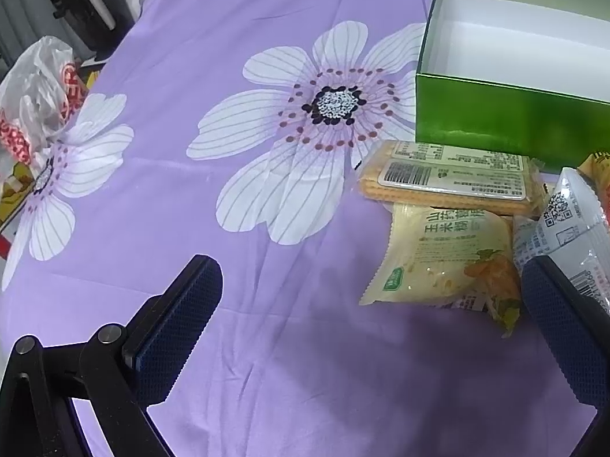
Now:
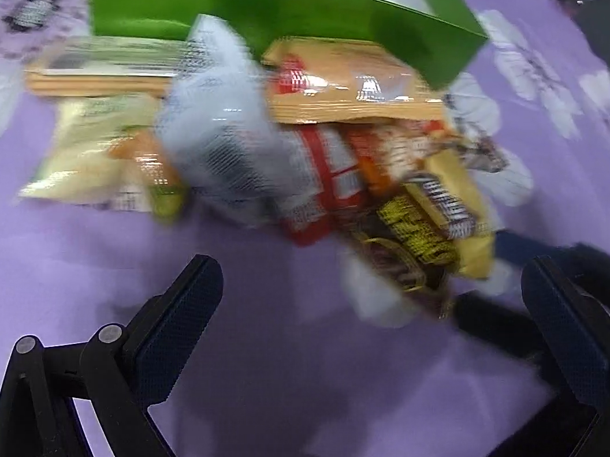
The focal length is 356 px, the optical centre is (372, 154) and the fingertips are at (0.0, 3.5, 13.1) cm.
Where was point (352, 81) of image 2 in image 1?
out of view
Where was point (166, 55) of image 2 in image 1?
[500, 173]
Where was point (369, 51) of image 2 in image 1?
out of view
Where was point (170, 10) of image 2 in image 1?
[492, 126]
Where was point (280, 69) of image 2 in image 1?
[608, 200]
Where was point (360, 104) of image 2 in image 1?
out of view
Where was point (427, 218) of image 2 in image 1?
out of view
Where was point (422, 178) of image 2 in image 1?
out of view
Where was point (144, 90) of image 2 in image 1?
[485, 208]
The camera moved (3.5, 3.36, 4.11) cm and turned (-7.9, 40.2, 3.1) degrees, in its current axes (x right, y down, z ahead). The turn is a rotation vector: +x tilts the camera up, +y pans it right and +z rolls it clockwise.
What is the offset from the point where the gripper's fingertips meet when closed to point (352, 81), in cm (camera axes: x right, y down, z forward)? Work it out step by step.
Same point in image 1: out of view, so can't triangulate
Estimated depth ≈ 16.0 cm
Right of the camera = (x - centre x) · depth / focal length = (352 - 372) · 16.0 / 356 = -0.9 cm
Down from the camera = (y - centre y) · depth / focal length = (81 - 154) · 16.0 / 356 = -3.3 cm
From the fingertips = (right, down, depth) - fingertips = (-0.9, -3.3, 16.0) - (0.0, 3.5, 13.1) = (-0.9, -6.8, 2.9) cm
Is that point where the fingertips would close? no
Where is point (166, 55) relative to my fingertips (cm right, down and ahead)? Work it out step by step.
Same point in image 1: (500, 173)
Lens distortion: too large to triangulate
Estimated depth ≈ 15.9 cm
Right of the camera ≈ -10.8 cm
Down from the camera ≈ -5.2 cm
From the fingertips = (right, down, depth) - fingertips = (-10.8, -5.2, 15.9) - (0.0, 3.5, 13.1) = (-10.8, -8.7, 2.8) cm
Is that point where the fingertips would close? no
